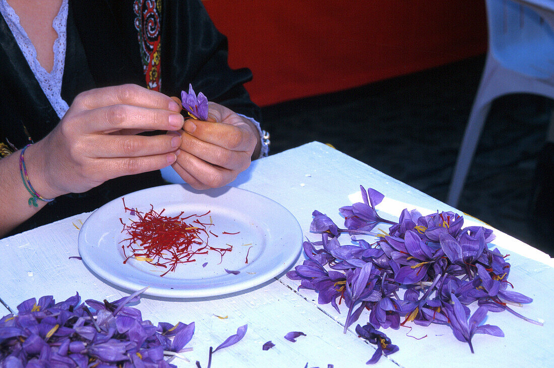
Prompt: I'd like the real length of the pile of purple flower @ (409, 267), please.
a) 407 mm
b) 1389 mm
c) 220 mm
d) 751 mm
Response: c

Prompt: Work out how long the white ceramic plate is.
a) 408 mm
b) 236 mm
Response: b

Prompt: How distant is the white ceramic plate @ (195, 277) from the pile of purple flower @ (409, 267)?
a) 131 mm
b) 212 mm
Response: b

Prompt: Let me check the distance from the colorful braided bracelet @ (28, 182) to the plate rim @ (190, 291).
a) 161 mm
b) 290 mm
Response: b

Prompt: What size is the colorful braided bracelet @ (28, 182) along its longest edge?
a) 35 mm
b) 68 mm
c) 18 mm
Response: b

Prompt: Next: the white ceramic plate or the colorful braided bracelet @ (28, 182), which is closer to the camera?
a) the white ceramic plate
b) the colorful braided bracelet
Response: a

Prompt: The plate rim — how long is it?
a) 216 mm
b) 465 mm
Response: a

